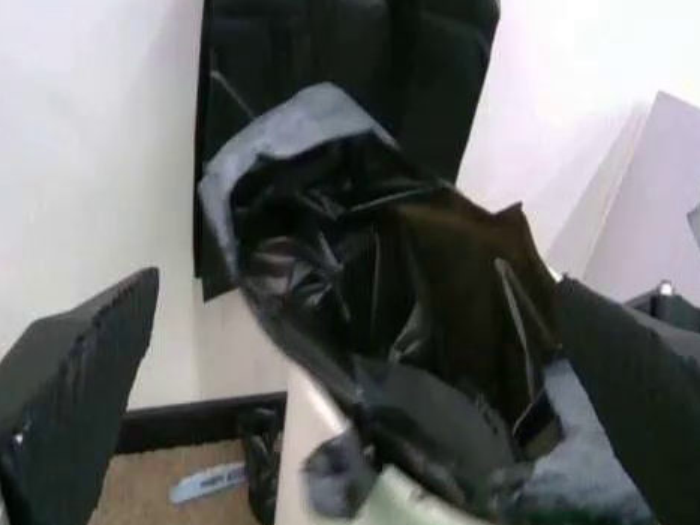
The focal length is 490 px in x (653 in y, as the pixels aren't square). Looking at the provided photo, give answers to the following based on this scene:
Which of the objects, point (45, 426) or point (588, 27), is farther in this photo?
point (588, 27)

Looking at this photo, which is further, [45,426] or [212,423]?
[212,423]

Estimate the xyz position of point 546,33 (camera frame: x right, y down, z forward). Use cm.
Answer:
(23.8, -20.8, 61.8)

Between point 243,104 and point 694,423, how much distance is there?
0.42 metres

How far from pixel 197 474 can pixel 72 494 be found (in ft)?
1.86

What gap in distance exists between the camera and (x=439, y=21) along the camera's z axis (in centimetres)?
50.0

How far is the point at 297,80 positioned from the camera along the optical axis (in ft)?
1.53

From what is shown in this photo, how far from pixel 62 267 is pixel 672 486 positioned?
20.39 inches

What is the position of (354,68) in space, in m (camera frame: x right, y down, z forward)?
(0.004, -0.143, 0.487)

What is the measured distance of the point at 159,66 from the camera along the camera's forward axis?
1.450 feet

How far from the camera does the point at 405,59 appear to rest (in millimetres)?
503

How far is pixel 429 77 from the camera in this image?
51.9 centimetres

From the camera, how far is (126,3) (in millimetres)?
412

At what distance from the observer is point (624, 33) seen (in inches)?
26.37

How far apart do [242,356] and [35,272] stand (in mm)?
249

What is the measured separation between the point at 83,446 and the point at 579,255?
0.84 m

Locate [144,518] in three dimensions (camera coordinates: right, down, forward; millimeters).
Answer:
(-240, 225, 536)

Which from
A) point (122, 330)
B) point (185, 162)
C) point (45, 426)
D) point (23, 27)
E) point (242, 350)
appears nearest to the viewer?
point (45, 426)

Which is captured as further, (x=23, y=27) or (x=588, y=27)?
(x=588, y=27)

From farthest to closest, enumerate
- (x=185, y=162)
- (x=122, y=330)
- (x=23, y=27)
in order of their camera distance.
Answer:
(x=185, y=162), (x=23, y=27), (x=122, y=330)

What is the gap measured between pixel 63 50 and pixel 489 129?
0.49 metres

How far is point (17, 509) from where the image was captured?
0.07 metres

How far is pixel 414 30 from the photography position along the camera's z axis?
0.49 m
